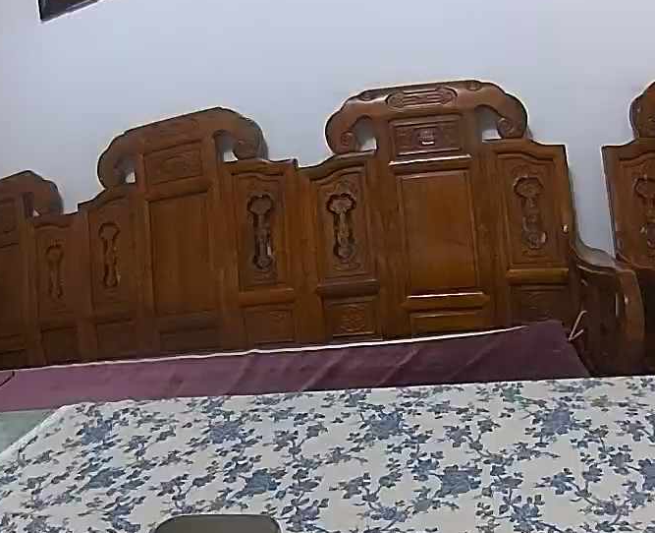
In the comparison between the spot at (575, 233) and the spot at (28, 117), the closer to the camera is the spot at (575, 233).
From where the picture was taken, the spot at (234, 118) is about 1.67 m away.
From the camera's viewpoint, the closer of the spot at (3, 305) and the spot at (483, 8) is the spot at (483, 8).
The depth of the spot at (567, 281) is 1.45 m.
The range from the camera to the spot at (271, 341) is 1.62 m.
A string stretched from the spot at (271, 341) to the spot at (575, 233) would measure 0.86 m.
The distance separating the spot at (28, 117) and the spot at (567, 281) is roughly 1.72 m.
